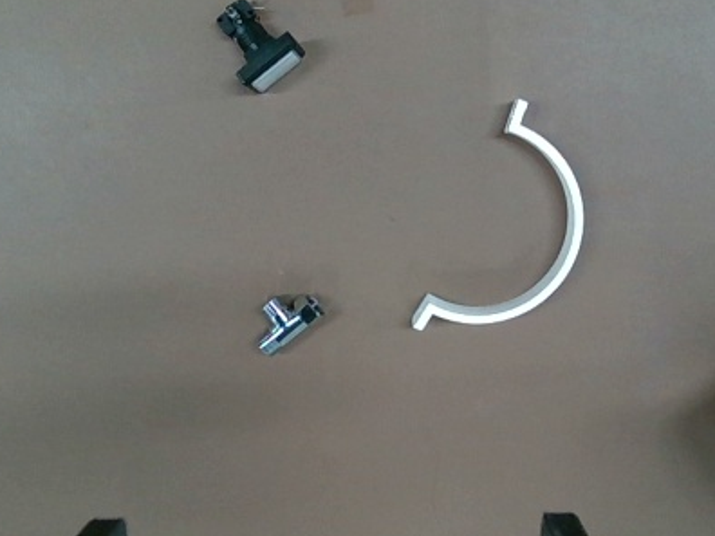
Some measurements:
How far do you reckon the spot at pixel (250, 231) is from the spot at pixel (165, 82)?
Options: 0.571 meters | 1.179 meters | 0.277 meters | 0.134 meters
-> 0.134 meters
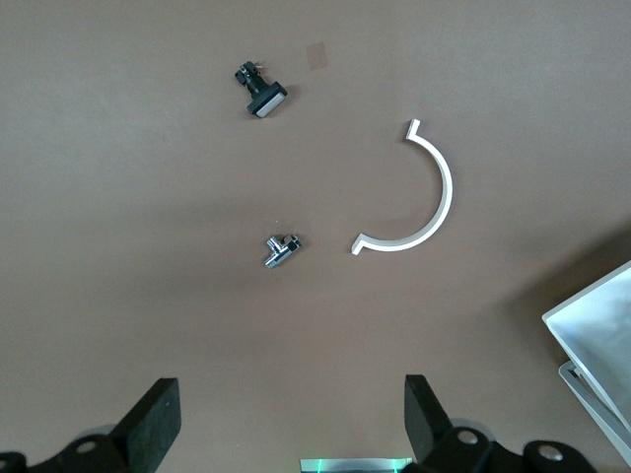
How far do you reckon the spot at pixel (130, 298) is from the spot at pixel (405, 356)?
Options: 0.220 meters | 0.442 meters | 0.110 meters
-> 0.442 meters
